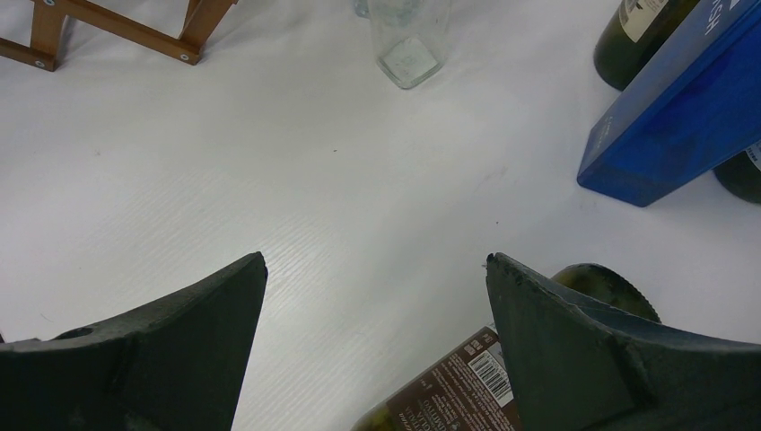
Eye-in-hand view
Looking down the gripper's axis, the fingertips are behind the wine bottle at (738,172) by 13.1 cm.
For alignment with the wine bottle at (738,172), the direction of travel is right.
